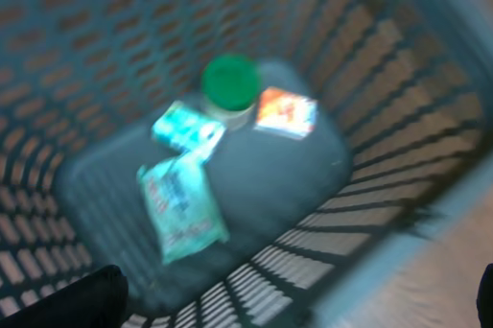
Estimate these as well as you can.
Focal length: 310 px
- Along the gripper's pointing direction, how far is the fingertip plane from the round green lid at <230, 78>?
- The round green lid at <230, 78> is 307 millimeters ahead.
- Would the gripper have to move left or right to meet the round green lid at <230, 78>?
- It's left for the round green lid at <230, 78>.
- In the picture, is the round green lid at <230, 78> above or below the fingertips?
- The round green lid at <230, 78> appears above the fingertips in the picture.
